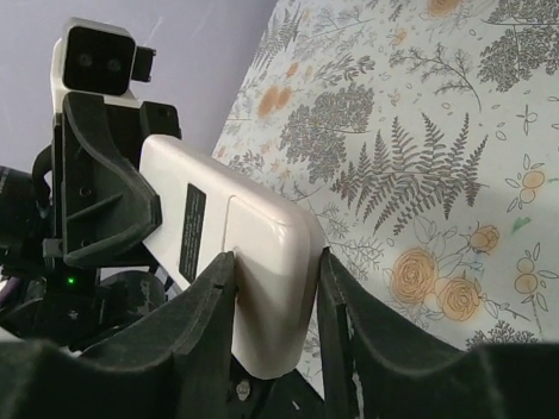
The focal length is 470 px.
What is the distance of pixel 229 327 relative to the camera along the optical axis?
0.11 meters

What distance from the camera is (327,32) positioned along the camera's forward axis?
53.8 cm

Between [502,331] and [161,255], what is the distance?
0.612ft

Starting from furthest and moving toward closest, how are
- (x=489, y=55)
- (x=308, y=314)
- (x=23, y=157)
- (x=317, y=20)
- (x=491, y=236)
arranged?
(x=23, y=157), (x=317, y=20), (x=489, y=55), (x=491, y=236), (x=308, y=314)

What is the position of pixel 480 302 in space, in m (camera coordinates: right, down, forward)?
(0.117, 0.054, 0.270)

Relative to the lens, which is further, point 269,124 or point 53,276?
point 269,124

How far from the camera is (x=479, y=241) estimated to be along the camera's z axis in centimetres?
28.4

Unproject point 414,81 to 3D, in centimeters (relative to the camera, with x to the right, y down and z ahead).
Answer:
(11.1, -10.6, 38.3)

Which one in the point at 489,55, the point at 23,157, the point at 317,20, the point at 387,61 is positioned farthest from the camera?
the point at 23,157

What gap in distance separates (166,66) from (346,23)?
1.005 feet

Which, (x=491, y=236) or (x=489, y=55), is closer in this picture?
(x=491, y=236)

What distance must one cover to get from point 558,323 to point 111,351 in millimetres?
231

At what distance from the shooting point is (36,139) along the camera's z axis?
0.64 meters

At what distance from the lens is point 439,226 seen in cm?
31.4

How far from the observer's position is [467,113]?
32.5cm

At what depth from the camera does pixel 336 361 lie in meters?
0.09

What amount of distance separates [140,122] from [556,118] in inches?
9.86

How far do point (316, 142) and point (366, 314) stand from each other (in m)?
0.40

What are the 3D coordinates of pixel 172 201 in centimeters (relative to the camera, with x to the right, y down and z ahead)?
(-4.4, -0.3, 19.2)

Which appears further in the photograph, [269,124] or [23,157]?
[23,157]

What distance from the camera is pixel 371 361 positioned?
0.227ft

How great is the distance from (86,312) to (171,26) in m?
0.47

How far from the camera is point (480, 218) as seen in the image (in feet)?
0.95
